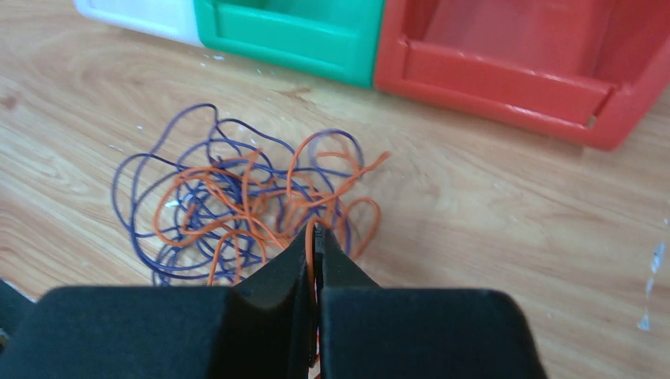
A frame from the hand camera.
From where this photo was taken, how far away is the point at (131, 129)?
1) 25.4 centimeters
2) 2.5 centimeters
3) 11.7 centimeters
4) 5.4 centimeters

1)

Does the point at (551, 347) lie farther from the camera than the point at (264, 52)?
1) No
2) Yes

1)

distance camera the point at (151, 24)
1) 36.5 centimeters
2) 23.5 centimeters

2)

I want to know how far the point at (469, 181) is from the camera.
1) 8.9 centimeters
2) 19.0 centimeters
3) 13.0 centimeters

2)

